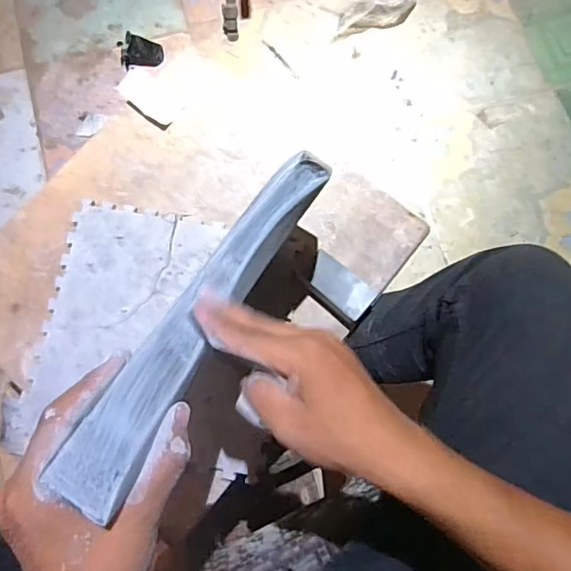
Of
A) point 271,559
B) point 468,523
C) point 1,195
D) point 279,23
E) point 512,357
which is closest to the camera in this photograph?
point 468,523

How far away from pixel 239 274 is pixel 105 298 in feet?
1.044

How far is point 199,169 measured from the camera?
0.676m

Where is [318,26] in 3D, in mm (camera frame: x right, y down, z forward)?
(79, -637, 1182)

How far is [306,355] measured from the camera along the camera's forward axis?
32.2 cm

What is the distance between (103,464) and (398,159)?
1012mm

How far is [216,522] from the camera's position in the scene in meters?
0.961

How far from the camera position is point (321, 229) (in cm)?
67.1

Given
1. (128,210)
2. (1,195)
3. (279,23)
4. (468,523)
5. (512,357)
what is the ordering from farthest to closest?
(279,23) > (1,195) > (128,210) > (512,357) > (468,523)

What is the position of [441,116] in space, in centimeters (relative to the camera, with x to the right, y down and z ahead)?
(37.3, -41.5, 120.6)

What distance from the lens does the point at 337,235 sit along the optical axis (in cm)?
67.0

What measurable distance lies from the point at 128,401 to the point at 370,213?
18.70 inches

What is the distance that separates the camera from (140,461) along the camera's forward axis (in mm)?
266

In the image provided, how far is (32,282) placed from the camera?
0.644 m

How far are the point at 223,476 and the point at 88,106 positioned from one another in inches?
35.28

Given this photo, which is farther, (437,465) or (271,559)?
(271,559)

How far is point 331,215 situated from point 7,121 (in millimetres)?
848

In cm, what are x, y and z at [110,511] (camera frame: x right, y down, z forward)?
(-8.6, 10.9, 24.7)

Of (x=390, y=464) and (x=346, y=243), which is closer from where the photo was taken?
(x=390, y=464)

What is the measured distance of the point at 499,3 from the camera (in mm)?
1190

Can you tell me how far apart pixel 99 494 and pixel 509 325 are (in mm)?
375

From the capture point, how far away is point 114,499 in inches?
9.79

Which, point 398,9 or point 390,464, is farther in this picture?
point 398,9
